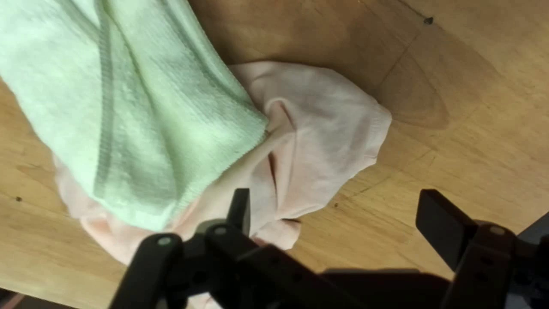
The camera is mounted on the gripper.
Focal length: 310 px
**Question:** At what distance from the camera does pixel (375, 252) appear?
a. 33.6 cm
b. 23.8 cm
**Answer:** a. 33.6 cm

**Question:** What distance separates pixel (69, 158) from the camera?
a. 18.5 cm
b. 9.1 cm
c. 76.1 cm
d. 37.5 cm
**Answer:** a. 18.5 cm

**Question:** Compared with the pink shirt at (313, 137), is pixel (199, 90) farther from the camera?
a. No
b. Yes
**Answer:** a. No

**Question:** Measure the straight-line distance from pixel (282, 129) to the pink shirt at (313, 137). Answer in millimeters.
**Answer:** 23 mm

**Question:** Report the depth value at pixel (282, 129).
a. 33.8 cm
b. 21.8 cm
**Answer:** b. 21.8 cm

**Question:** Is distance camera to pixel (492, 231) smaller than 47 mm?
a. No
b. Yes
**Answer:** a. No

